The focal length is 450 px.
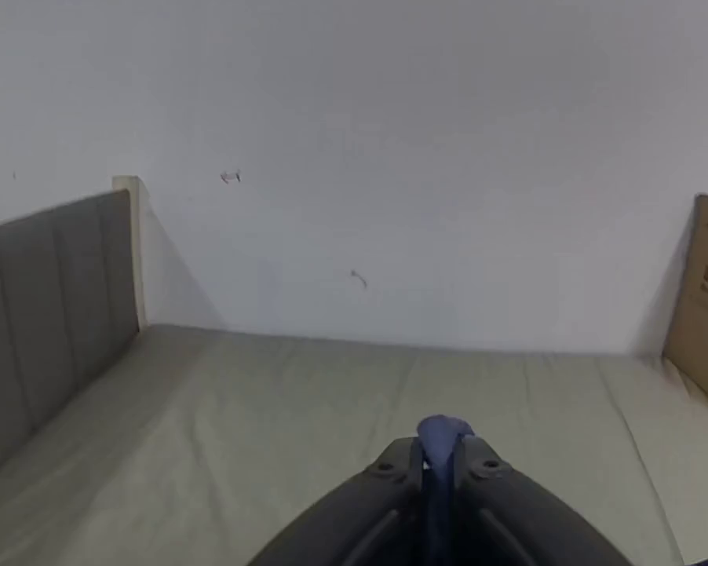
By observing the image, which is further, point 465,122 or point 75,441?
point 465,122

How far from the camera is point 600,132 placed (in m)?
0.949

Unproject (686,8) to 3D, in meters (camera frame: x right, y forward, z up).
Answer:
(0.863, 0.808, 0.746)

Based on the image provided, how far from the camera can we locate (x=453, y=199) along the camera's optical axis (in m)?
1.032

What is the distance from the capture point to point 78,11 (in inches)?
36.84

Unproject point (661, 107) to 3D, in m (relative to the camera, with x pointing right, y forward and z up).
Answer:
(0.787, 0.910, 0.459)

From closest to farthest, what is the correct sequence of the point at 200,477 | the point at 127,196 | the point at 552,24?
the point at 200,477
the point at 552,24
the point at 127,196

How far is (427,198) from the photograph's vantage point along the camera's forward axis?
40.74 inches

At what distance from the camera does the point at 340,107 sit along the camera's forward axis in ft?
3.225

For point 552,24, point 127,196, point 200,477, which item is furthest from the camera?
point 127,196

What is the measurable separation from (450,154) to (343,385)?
57.9 cm

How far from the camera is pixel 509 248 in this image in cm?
105.9

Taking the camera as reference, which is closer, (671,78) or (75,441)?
(75,441)

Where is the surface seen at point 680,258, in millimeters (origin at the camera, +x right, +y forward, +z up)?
(921, 1033, 60)

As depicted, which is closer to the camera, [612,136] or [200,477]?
[200,477]

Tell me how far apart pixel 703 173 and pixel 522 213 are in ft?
1.875

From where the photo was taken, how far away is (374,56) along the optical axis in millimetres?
941

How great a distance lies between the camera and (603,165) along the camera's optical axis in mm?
974

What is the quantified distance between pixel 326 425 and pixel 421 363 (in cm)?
33.4

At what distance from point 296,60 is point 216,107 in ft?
0.731

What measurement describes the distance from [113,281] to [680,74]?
152.4 centimetres

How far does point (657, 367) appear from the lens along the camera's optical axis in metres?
1.032

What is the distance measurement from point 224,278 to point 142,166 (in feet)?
1.178
